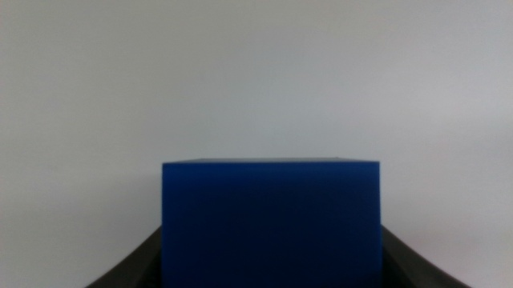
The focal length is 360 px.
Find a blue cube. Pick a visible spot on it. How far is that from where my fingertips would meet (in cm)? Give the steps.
Where the fingertips would meet: pixel (273, 243), depth ≈ 11.9 cm
Blue cube: pixel (272, 220), depth ≈ 8.5 cm
Forward = object depth - fingertip depth = 8.5 - 11.9 = -3.4 cm
Right of the fingertips ≈ -0.2 cm
Down from the fingertips ≈ -1.4 cm
Total distance = √(forward² + right² + down²) = √((-3.4)² + (-0.2)² + (-1.4)²) = 3.7 cm
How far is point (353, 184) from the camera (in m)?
0.09
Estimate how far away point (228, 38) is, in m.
0.18
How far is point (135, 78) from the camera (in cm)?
17.8
